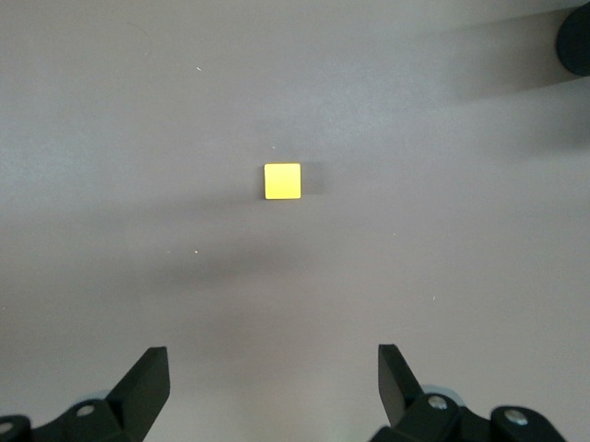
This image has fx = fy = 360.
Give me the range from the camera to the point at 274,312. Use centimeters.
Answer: 59.1 centimeters
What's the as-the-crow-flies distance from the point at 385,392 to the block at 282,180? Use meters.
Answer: 0.388 meters
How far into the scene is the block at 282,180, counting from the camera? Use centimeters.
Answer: 49.7 centimeters
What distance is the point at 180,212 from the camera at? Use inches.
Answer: 22.0 inches
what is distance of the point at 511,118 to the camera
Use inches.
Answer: 20.6 inches
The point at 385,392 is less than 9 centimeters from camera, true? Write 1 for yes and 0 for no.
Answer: 0
